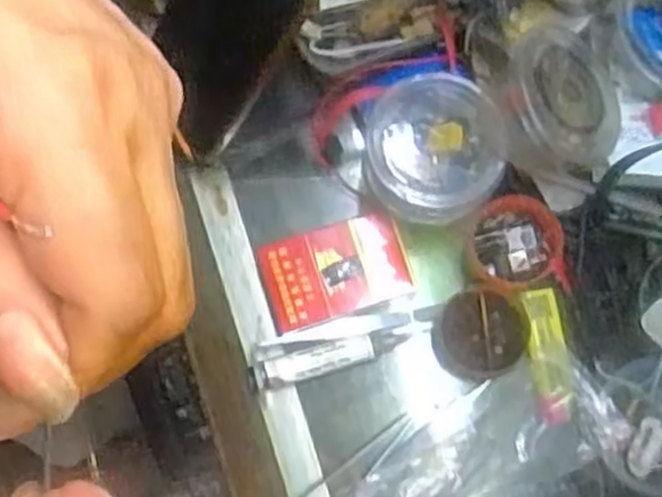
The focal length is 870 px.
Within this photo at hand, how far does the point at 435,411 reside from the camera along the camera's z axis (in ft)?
1.75

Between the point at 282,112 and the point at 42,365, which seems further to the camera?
the point at 282,112

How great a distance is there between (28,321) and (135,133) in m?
0.04

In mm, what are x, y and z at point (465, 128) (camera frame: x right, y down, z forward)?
(81, -72, 518)

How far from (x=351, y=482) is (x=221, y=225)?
0.18 meters

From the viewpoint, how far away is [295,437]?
54.6cm

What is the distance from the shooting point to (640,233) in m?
0.53

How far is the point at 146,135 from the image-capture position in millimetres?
187

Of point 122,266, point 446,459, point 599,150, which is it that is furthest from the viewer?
point 446,459

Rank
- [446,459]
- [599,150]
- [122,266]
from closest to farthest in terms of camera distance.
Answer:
[122,266]
[599,150]
[446,459]

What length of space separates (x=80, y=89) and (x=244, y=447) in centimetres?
39.9

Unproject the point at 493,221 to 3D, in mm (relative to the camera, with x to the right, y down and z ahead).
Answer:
(100, -17, 532)

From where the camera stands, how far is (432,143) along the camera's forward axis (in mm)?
506

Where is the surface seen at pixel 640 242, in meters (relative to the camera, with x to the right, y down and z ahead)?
(0.189, -0.003, 0.527)

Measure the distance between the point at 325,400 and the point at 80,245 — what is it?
0.39 metres

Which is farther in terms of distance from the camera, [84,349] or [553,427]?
[553,427]

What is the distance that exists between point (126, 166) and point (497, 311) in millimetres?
384

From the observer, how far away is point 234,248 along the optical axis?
1.870 ft

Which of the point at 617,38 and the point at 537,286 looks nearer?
the point at 617,38

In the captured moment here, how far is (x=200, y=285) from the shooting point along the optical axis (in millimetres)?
589

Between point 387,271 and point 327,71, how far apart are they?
12.7 cm

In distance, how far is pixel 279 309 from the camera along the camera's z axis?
526 millimetres

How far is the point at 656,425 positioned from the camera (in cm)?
50.1
